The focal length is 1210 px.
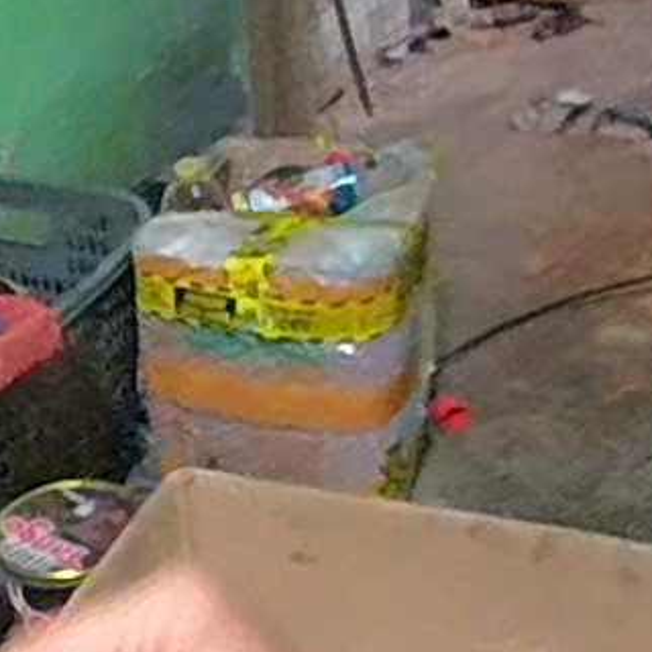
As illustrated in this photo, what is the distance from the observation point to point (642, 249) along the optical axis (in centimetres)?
186.8

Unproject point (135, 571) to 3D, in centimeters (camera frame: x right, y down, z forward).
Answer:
(-16.2, 20.9, 101.3)

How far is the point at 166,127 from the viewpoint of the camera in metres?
1.906

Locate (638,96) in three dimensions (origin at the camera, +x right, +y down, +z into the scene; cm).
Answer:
(63.6, -46.8, 262.4)

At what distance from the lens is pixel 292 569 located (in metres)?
1.080

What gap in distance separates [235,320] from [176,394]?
0.128 meters

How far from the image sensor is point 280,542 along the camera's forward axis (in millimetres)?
1075

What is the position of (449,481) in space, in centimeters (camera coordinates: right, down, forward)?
(14.6, 18.8, 147.1)

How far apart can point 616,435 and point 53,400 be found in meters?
0.619

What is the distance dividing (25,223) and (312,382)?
0.422m

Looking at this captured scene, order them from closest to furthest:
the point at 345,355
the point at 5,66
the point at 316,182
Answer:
1. the point at 345,355
2. the point at 316,182
3. the point at 5,66

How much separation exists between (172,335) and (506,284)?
74.3 centimetres

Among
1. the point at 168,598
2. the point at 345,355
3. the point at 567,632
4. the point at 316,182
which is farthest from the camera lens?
the point at 316,182

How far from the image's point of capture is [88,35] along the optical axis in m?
1.839

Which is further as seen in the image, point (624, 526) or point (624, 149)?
point (624, 149)

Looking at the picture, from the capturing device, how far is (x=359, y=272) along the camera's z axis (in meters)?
1.136

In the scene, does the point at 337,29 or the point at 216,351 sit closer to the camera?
the point at 216,351

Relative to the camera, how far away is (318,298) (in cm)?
113.9

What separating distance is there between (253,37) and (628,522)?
90.6 centimetres

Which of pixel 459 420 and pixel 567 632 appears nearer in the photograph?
pixel 567 632

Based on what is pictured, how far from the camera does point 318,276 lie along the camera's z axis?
1.134 m

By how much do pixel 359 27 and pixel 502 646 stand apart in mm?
2011

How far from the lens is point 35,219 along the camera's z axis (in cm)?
137.4
